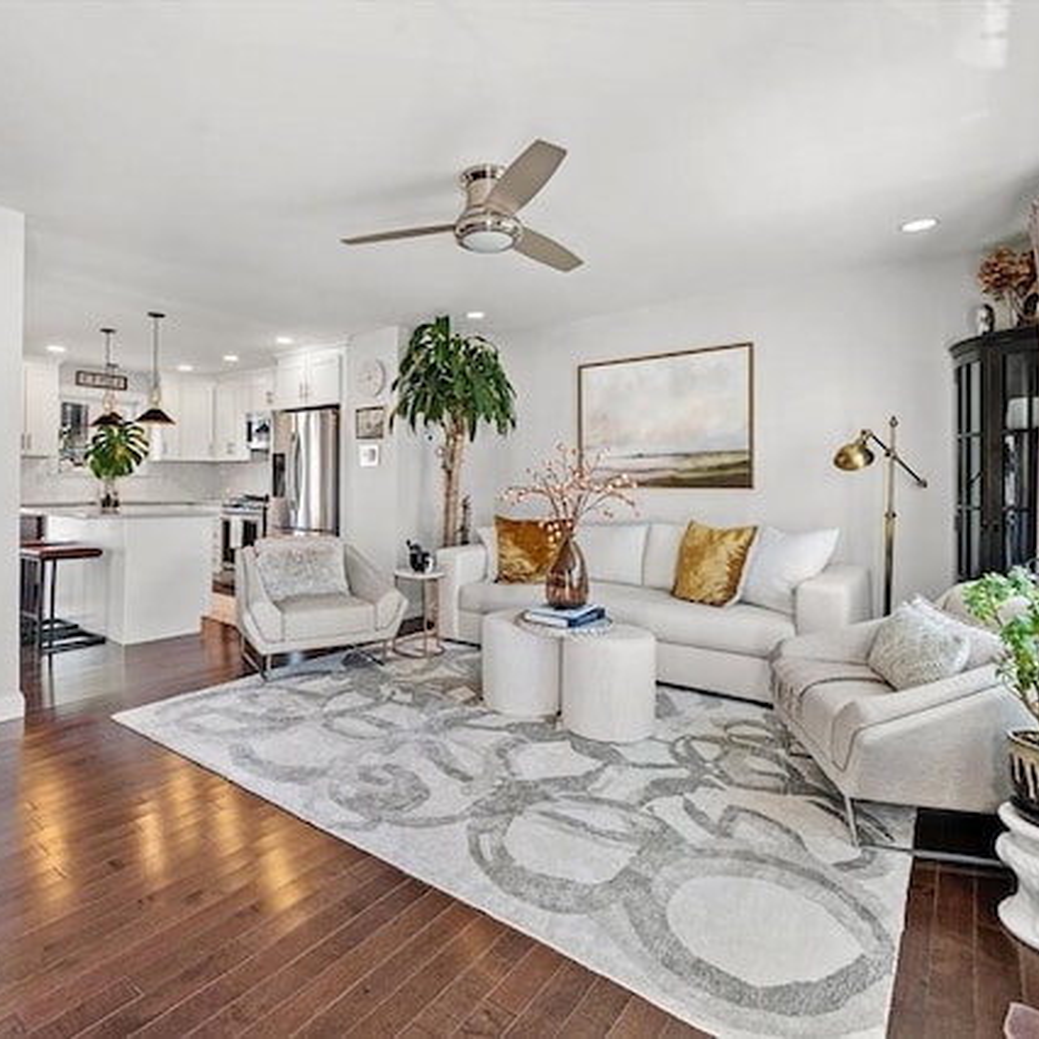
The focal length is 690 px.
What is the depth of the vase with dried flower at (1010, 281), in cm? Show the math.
Edge pixels: (1006, 246), (1006, 327)
Actual span ~ 38.8 cm
Span in the image = 327 - 246 = 81 px
Distance from the camera = focal length * actual span / span in the image = 690 * 38.8 / 81 = 330.5 cm
